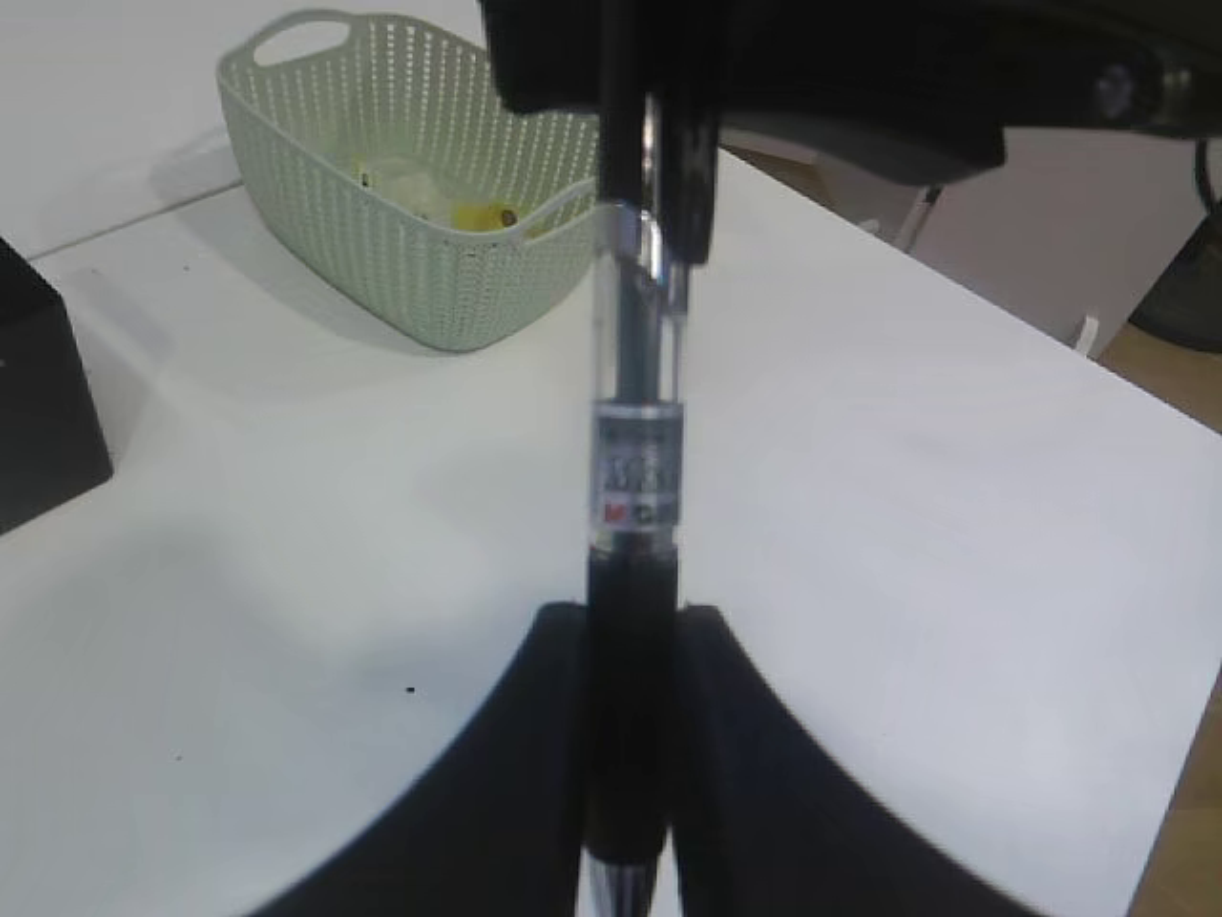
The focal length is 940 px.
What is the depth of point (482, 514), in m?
0.447
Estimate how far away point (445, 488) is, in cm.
45.3
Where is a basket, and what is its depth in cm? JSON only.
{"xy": [405, 86], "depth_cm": 59.8}
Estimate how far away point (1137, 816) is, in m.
0.403
